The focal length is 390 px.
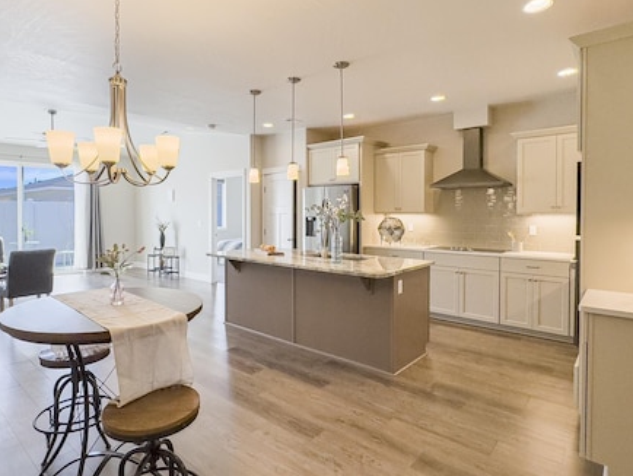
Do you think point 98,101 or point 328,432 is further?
point 98,101

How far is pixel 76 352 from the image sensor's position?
1.99 m

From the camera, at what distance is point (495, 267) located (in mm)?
4791

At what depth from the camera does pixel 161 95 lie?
14.3 feet

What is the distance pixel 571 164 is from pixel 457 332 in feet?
7.43

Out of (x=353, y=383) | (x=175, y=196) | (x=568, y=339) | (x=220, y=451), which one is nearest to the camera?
(x=220, y=451)

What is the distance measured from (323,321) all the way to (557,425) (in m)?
1.97

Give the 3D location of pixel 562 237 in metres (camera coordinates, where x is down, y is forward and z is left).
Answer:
(-0.03, 4.88, -2.89)

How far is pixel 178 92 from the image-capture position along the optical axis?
4266mm

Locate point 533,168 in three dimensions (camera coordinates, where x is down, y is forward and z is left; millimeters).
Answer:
(-825, 4722, -2503)

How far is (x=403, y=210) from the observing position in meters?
5.73

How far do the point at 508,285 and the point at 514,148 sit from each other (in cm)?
174

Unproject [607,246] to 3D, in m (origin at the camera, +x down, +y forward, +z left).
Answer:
(0.04, 2.58, -1.80)

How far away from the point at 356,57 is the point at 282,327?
2.81 meters

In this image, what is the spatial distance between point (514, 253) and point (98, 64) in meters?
4.95

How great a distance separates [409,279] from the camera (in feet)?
12.3

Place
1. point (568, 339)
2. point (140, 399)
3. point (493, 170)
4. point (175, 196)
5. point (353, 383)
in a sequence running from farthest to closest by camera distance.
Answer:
1. point (175, 196)
2. point (493, 170)
3. point (568, 339)
4. point (353, 383)
5. point (140, 399)

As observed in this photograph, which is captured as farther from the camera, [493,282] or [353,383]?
[493,282]

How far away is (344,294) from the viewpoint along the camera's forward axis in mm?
3790

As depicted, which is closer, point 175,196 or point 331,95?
point 331,95

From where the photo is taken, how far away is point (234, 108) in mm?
4996

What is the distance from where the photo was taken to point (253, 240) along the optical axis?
696cm

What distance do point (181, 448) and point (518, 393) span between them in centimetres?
255
